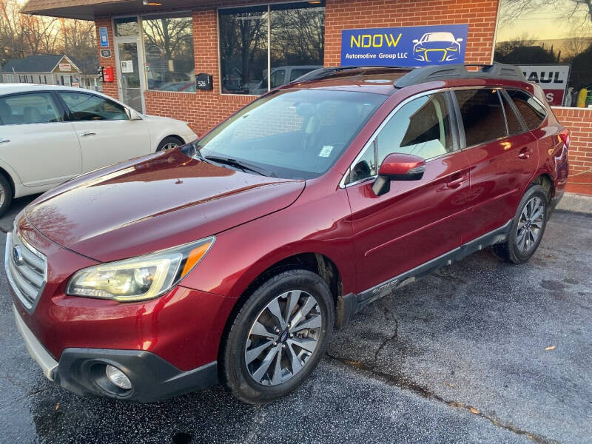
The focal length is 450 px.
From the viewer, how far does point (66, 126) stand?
6.17m

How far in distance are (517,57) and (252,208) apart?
7.01 m

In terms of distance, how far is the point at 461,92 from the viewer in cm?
359

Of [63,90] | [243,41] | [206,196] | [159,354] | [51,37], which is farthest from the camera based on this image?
[51,37]

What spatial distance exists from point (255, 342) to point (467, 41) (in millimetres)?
6658

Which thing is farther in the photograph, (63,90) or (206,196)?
(63,90)

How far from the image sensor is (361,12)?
8.02m

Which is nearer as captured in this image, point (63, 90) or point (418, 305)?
point (418, 305)

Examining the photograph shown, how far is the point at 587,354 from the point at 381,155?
1968 mm

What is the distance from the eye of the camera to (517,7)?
721 centimetres

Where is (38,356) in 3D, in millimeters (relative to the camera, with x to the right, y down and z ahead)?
(-1245, 650, 2203)

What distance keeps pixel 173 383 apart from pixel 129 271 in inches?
22.7

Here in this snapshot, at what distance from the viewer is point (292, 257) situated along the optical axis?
8.40ft

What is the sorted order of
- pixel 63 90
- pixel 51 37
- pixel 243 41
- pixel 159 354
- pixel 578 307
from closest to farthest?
1. pixel 159 354
2. pixel 578 307
3. pixel 63 90
4. pixel 243 41
5. pixel 51 37

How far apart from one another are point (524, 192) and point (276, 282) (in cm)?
291

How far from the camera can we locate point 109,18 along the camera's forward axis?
11812mm

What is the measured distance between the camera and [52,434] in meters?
2.37

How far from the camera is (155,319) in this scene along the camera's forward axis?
2.03 meters

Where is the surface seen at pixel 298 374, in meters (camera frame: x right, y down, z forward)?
(0.02, 0.89, 2.66)

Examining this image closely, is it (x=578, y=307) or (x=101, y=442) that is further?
(x=578, y=307)

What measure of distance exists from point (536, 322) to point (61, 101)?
20.4 ft

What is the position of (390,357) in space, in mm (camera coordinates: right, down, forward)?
(631, 908, 3041)

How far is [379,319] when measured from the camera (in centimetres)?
354
